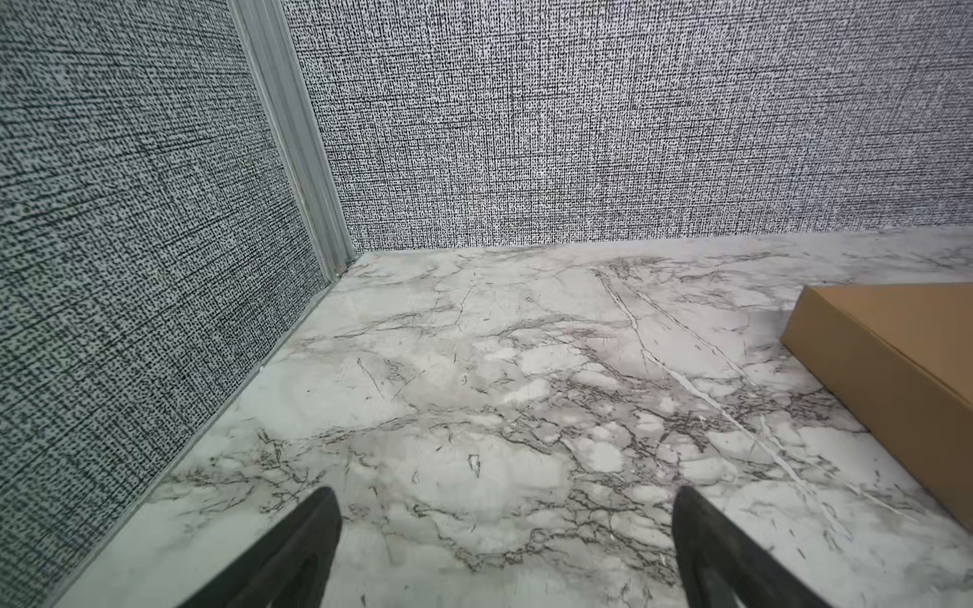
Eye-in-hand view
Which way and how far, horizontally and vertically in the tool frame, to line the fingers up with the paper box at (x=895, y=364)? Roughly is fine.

0.23 m to the right, then 0.03 m down

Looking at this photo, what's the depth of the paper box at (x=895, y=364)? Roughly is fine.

0.20 m

